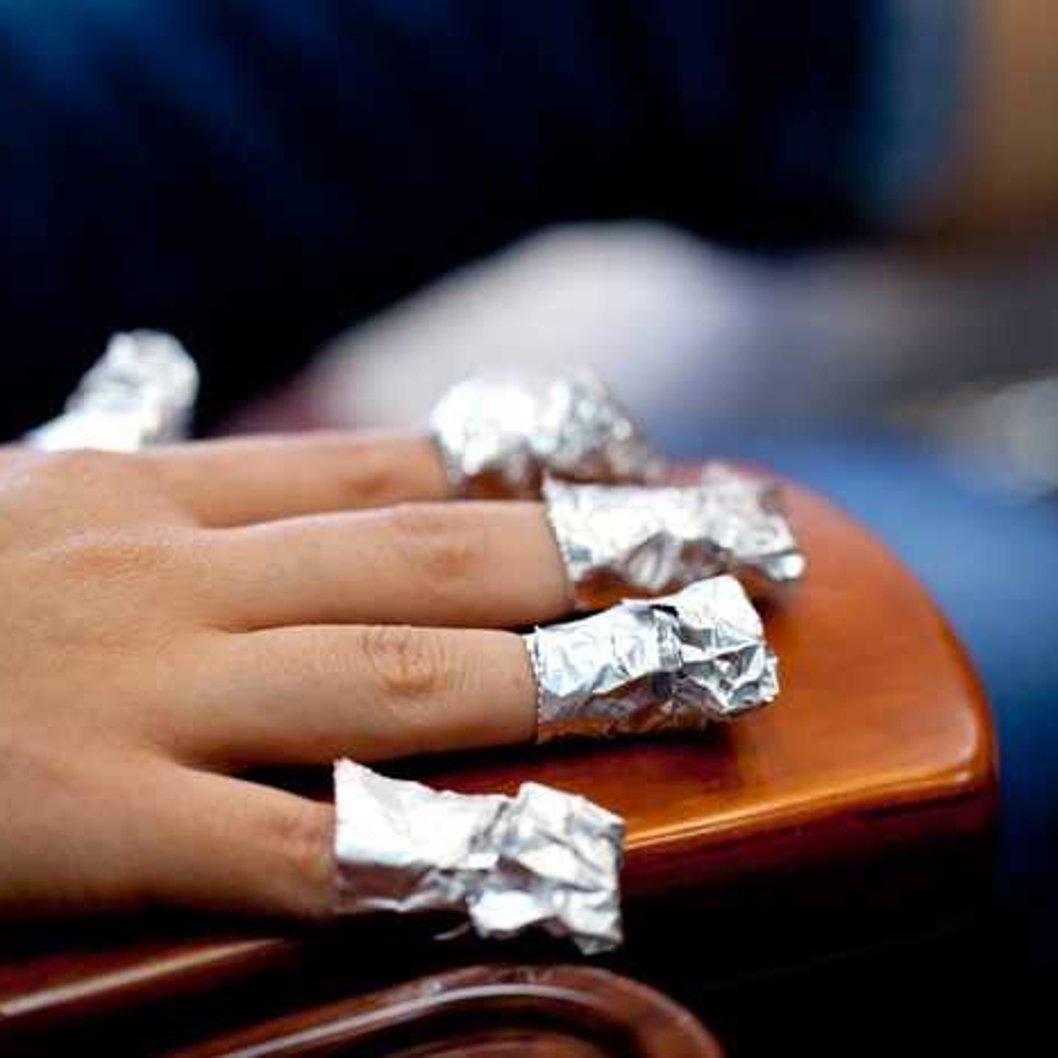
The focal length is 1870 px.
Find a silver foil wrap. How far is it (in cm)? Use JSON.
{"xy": [480, 857], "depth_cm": 26.2}
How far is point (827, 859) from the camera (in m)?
0.283
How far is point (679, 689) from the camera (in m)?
0.284
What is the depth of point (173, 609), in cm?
29.1
